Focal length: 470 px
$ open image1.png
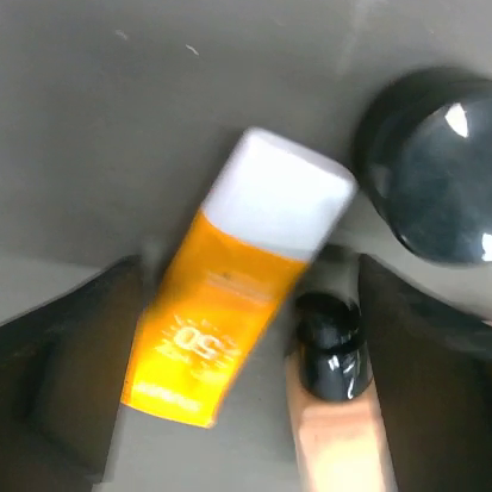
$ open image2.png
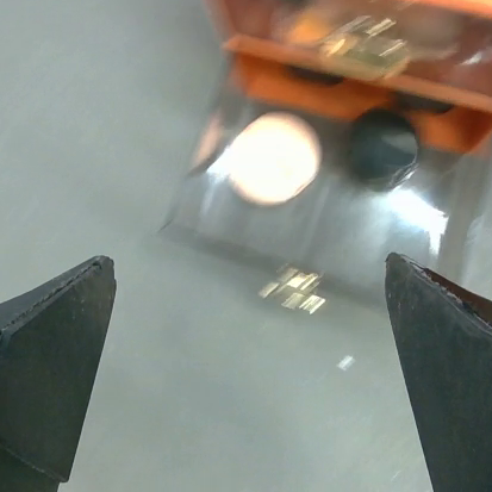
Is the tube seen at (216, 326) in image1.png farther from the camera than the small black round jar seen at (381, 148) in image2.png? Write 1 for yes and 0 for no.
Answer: 0
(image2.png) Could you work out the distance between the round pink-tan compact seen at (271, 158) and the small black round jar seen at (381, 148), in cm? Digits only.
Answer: 7.1
